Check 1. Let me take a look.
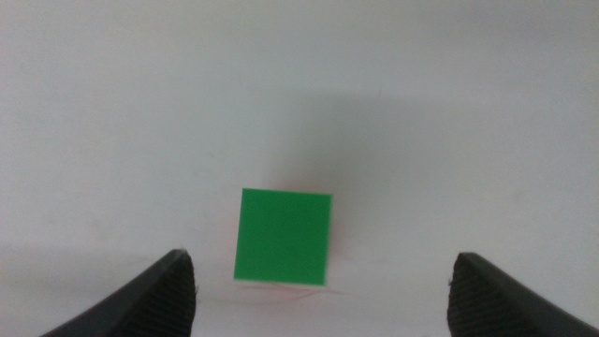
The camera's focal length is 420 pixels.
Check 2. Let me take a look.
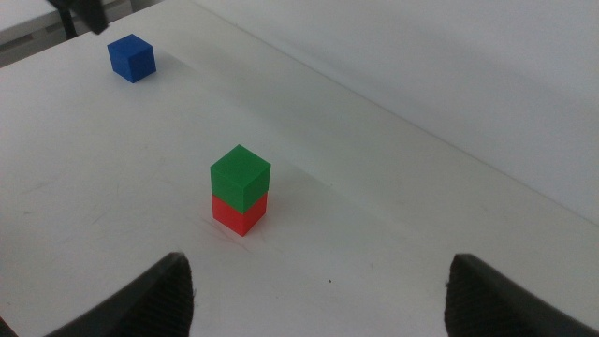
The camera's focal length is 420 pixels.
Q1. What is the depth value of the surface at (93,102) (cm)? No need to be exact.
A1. 66 centimetres

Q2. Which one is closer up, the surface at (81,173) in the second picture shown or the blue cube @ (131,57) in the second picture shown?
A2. the surface at (81,173) in the second picture shown

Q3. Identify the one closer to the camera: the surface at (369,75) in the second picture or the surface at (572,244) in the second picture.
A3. the surface at (572,244) in the second picture

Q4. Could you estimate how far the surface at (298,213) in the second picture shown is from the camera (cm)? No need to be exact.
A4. 57 centimetres

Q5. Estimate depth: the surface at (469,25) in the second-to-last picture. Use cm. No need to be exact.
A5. 37 centimetres

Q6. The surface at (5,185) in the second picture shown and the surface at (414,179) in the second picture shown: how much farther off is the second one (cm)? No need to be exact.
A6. 10 centimetres

